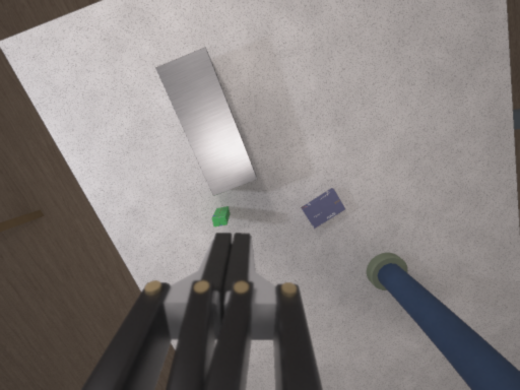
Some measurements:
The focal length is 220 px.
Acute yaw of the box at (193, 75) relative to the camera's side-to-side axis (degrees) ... 69°
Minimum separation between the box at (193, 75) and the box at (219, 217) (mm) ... 39 mm
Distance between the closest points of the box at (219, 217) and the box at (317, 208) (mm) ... 153 mm
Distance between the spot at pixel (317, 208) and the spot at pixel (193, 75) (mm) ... 335 mm
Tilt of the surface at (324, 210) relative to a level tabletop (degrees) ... 0°
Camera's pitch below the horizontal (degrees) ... 76°
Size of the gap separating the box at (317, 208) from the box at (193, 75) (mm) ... 120 mm
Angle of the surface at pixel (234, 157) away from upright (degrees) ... 90°
